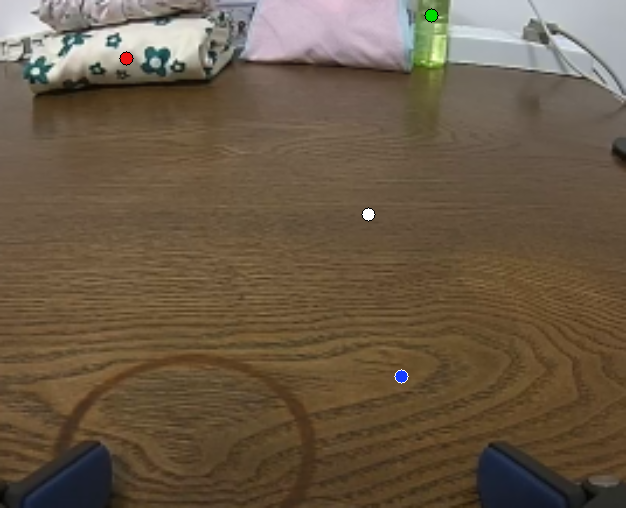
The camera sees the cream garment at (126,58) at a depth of 0.443 m.
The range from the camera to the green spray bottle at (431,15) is 0.508 m.
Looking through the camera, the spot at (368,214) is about 0.277 m away.
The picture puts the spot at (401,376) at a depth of 0.186 m.
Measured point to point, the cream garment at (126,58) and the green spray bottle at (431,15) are 0.281 m apart.
